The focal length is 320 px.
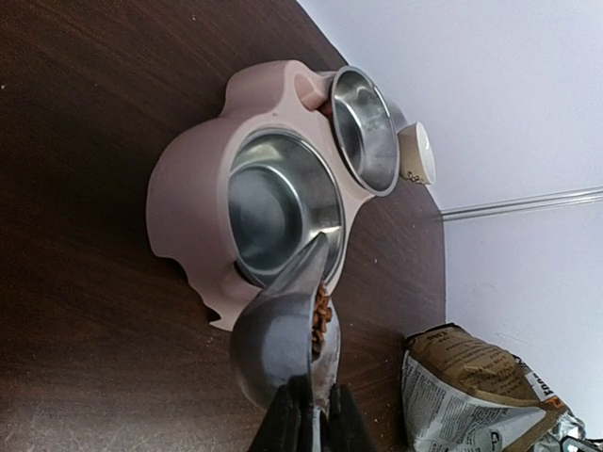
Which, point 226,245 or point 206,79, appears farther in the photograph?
point 206,79

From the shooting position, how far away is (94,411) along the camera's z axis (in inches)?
4.88

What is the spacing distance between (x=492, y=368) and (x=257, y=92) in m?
0.461

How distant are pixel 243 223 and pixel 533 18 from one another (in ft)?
1.711

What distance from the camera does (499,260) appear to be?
32.96 inches

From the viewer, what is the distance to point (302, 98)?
25.5cm

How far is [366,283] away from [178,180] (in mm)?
296

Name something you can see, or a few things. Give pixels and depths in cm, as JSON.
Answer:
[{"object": "scoop", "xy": [278, 339], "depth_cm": 9.8}, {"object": "feeder", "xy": [183, 188], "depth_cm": 16.3}]

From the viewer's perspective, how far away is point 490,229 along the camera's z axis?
0.886 metres

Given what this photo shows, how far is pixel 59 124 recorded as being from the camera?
127 mm

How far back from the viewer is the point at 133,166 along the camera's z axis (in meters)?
0.166

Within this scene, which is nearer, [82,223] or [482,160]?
[82,223]

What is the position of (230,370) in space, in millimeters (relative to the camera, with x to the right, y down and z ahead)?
(-57, 96, 207)

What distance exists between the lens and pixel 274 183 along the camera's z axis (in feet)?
0.809

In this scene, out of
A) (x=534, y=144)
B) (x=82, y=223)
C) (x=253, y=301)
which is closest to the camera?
(x=253, y=301)

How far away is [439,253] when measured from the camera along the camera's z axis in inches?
32.19

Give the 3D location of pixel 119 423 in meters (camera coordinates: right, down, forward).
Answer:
(-0.106, 0.104, 0.133)

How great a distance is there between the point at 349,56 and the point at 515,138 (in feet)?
1.409
